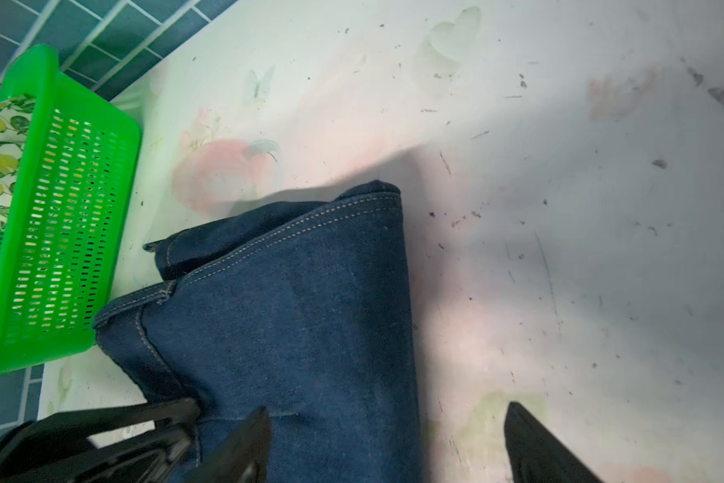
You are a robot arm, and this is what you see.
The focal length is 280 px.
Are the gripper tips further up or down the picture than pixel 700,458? In the picture, the gripper tips appear further up.
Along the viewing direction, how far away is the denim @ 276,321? Approximately 6.3 in.
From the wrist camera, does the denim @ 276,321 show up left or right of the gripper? Should be left.
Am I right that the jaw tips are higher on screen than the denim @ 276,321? No.
